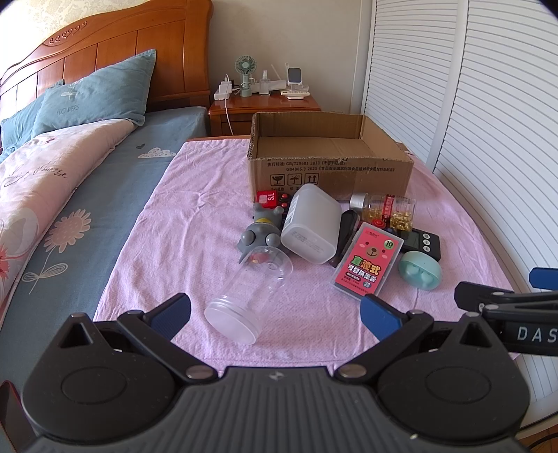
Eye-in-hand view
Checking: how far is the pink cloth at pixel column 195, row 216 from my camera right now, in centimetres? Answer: 37.4
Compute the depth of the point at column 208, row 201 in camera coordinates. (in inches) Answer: 15.6
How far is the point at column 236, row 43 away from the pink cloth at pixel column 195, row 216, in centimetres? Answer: 119.7
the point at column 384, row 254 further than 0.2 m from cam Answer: yes
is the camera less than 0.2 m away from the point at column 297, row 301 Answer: no
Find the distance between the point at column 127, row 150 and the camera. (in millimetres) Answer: 760
